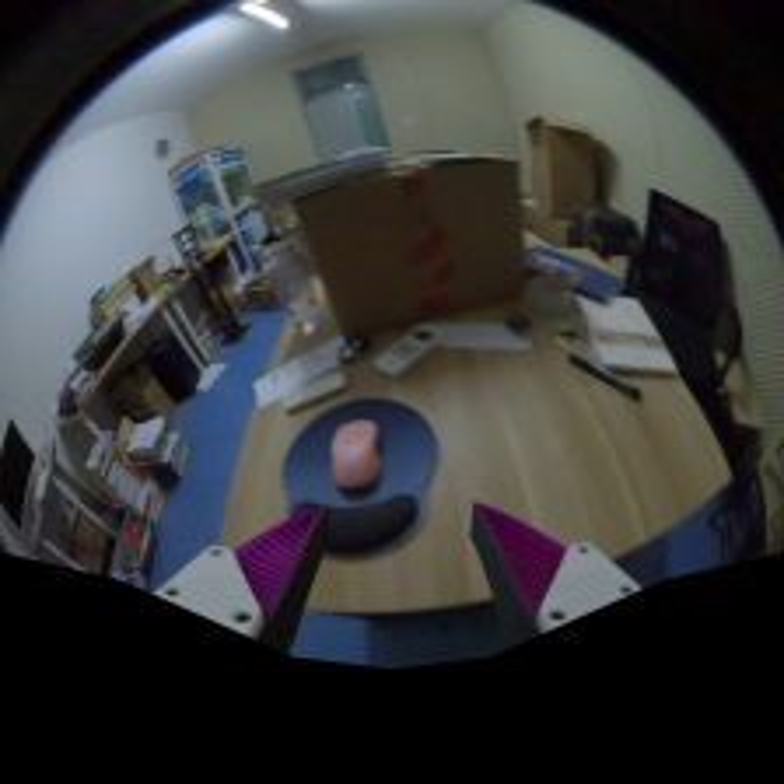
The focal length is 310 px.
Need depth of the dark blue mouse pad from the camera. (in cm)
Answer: 42.3 cm
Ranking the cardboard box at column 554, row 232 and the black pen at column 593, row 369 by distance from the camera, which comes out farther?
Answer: The cardboard box
